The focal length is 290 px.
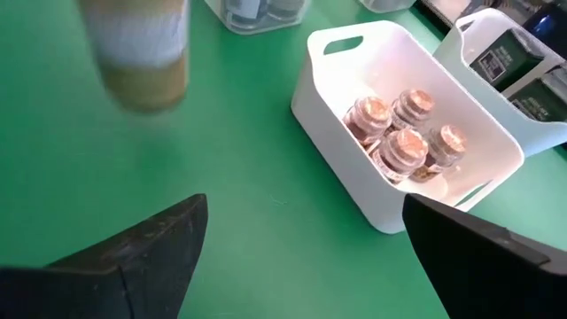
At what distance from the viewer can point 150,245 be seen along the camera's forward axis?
67 millimetres

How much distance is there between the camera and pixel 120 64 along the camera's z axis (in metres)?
0.175

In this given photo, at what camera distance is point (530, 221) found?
0.338m

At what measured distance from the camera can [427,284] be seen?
0.260m

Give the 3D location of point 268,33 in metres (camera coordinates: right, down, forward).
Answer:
(-0.019, -0.168, 0.380)

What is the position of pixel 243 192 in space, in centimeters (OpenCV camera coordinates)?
(-3.6, 2.9, 25.6)

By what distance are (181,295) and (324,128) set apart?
0.215 meters

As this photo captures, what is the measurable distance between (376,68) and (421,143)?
139 millimetres

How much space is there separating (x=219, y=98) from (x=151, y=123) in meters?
0.072

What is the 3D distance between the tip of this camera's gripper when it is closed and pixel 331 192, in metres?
0.177

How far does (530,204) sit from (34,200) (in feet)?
1.673

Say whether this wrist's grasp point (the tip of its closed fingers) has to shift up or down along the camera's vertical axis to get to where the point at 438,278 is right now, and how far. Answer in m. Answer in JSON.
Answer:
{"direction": "down", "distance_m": 0.018}

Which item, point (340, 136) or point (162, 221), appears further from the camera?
point (340, 136)

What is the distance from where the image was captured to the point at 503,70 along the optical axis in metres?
0.400

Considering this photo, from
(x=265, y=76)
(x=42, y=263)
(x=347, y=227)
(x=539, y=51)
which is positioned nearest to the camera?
(x=42, y=263)

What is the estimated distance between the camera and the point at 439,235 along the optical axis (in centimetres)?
8.7

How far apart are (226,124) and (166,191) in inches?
3.51

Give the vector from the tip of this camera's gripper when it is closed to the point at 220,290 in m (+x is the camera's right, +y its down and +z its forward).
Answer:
(-0.057, 0.077, 0.102)

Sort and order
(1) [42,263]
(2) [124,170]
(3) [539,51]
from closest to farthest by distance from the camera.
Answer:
(1) [42,263]
(2) [124,170]
(3) [539,51]

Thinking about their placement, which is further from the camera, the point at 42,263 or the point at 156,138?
the point at 156,138

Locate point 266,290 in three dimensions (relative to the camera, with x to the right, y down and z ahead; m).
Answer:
(-0.013, 0.100, 0.220)

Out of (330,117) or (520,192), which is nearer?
(330,117)

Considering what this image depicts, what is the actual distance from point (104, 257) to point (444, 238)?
3.51 inches

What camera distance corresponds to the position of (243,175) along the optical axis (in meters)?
0.264

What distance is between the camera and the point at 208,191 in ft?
0.811

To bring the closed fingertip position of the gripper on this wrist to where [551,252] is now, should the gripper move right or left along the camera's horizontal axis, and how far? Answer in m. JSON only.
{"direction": "right", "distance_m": 0.049}

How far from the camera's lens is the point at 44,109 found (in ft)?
0.799
